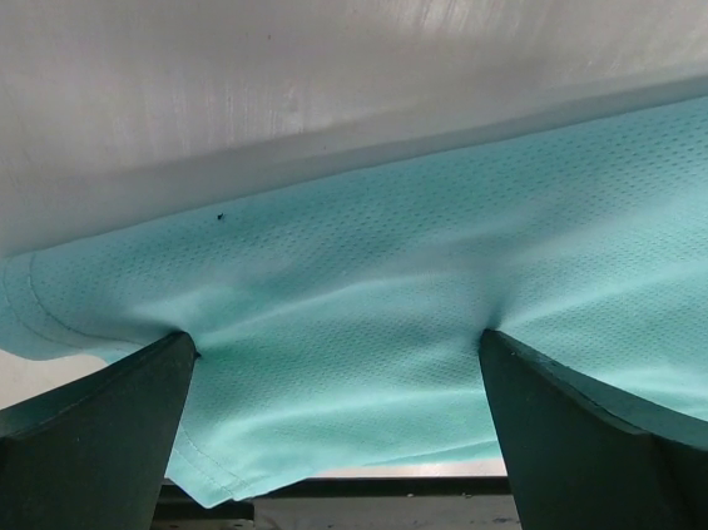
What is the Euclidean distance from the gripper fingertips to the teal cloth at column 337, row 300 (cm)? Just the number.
3.0

